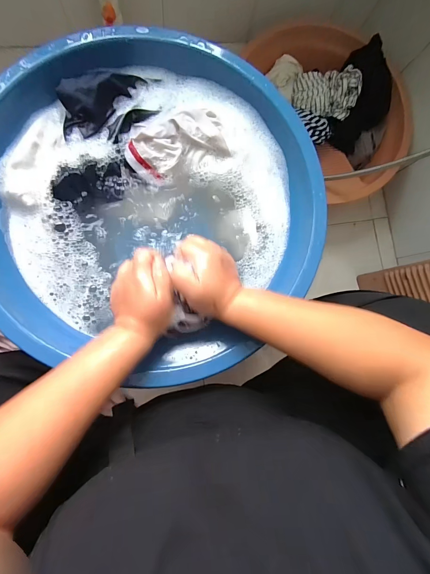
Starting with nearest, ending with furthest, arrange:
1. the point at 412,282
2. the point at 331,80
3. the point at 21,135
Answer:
the point at 21,135 < the point at 412,282 < the point at 331,80

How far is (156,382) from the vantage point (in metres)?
0.357

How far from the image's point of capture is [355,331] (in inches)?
11.10

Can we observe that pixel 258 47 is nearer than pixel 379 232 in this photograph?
Yes

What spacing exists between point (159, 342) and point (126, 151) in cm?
28.4

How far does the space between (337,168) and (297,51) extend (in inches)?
13.15

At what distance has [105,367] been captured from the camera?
0.293 metres

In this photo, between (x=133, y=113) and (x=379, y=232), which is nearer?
(x=133, y=113)

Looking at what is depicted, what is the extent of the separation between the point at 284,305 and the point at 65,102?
16.37 inches

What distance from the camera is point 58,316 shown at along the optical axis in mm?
401

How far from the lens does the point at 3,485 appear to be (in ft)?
0.712

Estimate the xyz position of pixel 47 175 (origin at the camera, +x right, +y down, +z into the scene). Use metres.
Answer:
(-0.244, -0.162, 0.412)

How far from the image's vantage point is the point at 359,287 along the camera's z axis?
2.821 ft

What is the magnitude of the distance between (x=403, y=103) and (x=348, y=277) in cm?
49.7

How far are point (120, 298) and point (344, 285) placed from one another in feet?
2.574

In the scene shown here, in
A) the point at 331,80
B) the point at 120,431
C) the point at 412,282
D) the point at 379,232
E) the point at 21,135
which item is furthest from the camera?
the point at 379,232

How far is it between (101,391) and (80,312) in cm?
16.3

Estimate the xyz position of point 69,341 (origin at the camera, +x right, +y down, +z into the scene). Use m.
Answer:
(-0.197, 0.073, 0.382)

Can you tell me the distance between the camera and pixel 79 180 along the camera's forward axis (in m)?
0.419

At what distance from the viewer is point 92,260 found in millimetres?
415

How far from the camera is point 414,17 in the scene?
70.3 centimetres

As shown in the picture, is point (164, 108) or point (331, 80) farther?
point (331, 80)

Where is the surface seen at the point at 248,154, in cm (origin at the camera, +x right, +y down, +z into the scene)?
(5.3, -20.9, 45.0)
